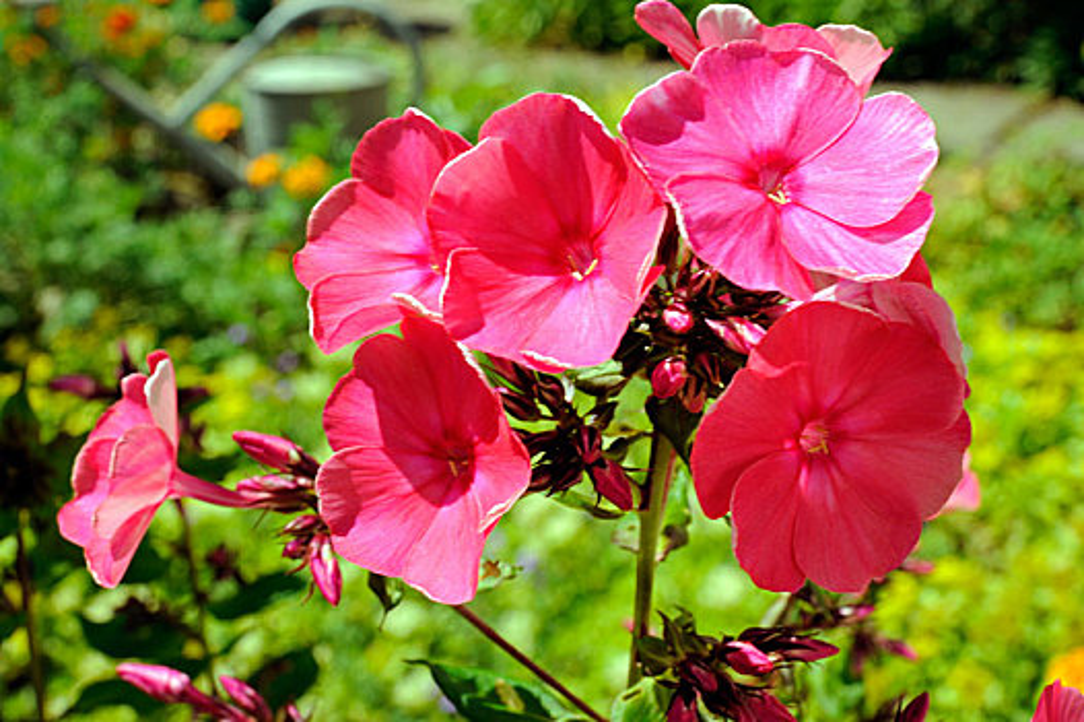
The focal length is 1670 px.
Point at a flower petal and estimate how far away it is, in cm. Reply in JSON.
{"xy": [870, 163], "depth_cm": 16.4}
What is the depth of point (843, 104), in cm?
16.5
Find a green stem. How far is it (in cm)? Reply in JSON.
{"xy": [650, 541], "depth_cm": 19.3}
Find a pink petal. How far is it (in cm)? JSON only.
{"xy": [402, 520], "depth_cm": 16.8}
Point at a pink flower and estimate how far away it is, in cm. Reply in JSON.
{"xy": [786, 166], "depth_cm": 16.7}
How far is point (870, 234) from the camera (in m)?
0.162
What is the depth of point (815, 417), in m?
0.162
